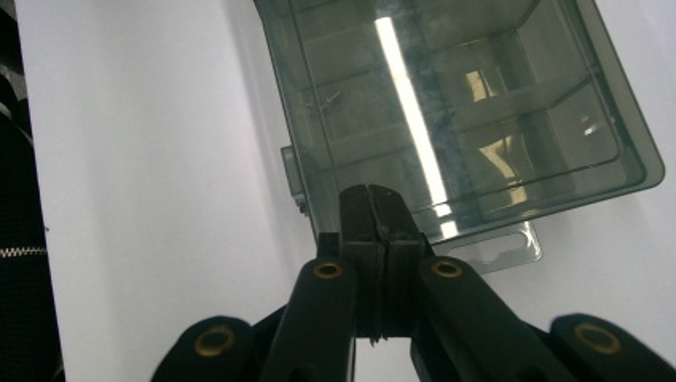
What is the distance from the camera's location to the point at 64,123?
8.25 inches

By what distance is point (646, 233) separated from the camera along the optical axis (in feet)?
0.56

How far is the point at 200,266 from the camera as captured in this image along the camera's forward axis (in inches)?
7.51

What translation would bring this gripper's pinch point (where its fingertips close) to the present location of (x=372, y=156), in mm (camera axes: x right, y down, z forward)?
(10, -25, 75)

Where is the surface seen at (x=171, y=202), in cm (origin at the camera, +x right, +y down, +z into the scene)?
(-9.4, 0.7, 19.7)

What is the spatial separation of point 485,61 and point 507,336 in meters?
0.17

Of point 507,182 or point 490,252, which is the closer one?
point 490,252

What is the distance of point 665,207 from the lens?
17.2 centimetres

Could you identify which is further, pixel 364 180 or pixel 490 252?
pixel 364 180

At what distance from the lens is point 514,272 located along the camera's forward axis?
175mm

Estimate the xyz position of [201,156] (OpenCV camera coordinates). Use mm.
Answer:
(-78, -20, 199)

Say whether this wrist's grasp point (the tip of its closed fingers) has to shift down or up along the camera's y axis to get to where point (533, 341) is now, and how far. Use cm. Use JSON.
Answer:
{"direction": "down", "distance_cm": 1.6}

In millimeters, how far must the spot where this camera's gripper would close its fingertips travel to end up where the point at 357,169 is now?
77

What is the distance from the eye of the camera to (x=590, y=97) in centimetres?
14.9

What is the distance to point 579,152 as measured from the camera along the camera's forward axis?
0.579 ft

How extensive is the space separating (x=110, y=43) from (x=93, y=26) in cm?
1.8

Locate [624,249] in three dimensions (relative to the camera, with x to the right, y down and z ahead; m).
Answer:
(0.143, 0.029, 0.172)

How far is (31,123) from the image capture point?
23.2cm

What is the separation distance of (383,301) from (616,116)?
0.13 meters

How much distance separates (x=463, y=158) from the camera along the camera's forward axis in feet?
0.60

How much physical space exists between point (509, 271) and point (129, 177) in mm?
216

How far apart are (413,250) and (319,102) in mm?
136

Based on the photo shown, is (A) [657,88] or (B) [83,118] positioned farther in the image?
(B) [83,118]

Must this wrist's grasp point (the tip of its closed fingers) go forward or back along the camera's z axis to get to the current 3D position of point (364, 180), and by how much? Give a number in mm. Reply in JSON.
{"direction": "forward", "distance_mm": 73}

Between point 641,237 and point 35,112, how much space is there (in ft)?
1.14

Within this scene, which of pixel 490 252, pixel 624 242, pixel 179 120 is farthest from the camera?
pixel 179 120

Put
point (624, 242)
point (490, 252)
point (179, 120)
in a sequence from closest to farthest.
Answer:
1. point (490, 252)
2. point (624, 242)
3. point (179, 120)
